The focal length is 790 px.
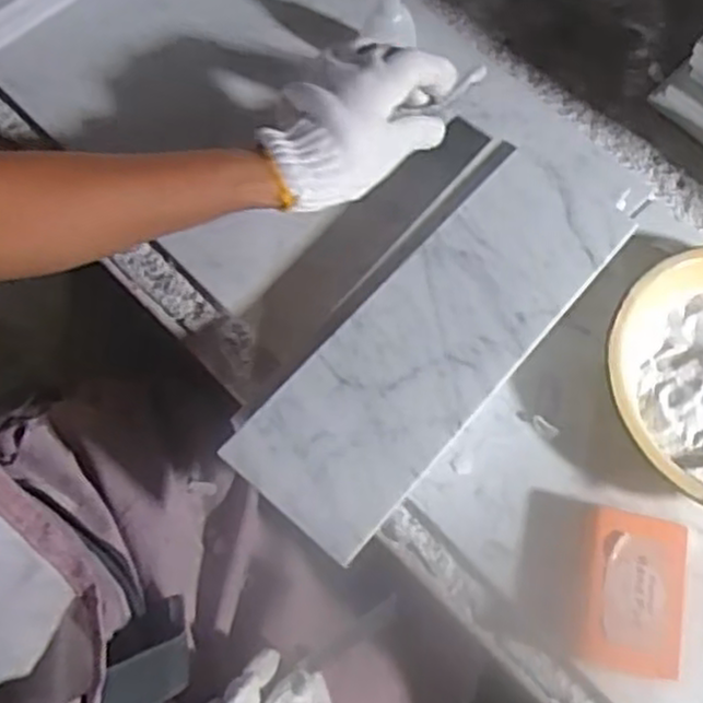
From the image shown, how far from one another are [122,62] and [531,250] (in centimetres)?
38.9

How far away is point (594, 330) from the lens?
1.822 ft

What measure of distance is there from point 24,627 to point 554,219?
396 mm

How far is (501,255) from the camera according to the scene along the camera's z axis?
1.742 ft

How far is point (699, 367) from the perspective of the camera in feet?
1.711

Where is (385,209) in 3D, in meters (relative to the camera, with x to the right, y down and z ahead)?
(0.026, -0.108, 0.601)

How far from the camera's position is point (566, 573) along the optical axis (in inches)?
18.95

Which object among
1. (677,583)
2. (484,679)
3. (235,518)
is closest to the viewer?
(677,583)

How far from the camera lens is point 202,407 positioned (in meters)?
0.644

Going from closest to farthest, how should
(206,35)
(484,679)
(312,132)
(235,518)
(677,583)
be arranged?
(677,583)
(312,132)
(235,518)
(206,35)
(484,679)

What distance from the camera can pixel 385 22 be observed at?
59.1 cm

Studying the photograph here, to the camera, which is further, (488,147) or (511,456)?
(488,147)

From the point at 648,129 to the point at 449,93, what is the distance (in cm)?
20.1

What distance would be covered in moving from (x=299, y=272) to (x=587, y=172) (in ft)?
0.731

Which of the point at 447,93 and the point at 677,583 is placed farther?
the point at 447,93

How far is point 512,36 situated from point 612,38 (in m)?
0.089

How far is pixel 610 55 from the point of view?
0.671m

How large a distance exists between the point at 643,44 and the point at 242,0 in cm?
35.1

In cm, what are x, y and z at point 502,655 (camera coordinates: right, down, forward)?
(9.6, 19.2, 49.3)

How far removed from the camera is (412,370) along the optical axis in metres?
0.497

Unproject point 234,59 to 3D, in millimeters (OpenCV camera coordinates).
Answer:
(-95, -241, 666)

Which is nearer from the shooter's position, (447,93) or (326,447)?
(326,447)

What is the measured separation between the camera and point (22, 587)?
342 millimetres
